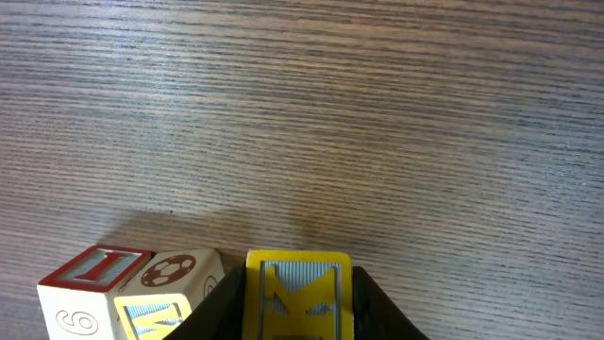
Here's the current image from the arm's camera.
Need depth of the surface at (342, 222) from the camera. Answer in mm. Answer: Maybe 124 mm.
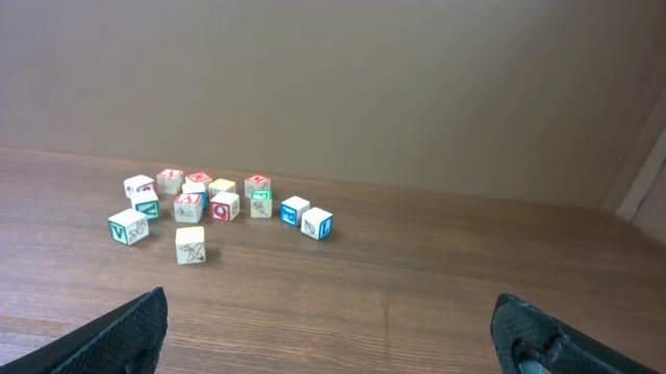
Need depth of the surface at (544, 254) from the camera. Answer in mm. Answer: Maybe 485 mm.
